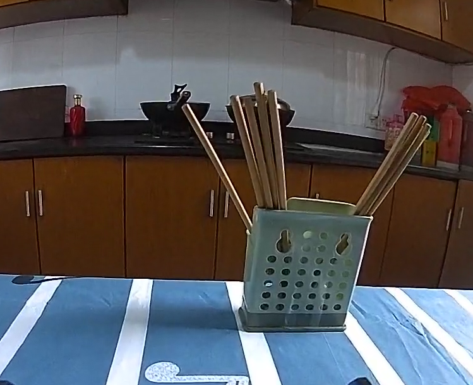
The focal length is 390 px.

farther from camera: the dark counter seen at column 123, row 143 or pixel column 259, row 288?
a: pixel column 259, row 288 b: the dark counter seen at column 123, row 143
b
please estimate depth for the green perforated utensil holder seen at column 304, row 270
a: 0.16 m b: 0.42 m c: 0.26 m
b
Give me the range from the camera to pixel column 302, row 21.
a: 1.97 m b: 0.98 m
a
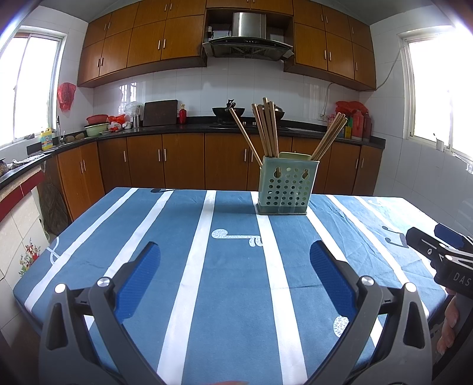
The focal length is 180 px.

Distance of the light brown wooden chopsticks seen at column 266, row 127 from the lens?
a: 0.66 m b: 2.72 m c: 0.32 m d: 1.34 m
c
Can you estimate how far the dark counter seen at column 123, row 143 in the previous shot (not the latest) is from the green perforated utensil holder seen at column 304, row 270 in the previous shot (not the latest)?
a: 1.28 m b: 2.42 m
a
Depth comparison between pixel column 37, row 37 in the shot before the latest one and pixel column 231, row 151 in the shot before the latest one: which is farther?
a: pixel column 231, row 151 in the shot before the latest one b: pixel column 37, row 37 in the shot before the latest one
b
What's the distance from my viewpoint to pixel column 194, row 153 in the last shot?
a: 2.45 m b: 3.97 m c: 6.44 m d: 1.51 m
d
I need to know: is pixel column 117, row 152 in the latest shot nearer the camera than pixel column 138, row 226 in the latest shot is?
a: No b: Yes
a
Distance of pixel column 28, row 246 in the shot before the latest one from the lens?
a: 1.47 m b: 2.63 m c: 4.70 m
a
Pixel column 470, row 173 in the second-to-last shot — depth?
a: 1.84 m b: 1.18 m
a
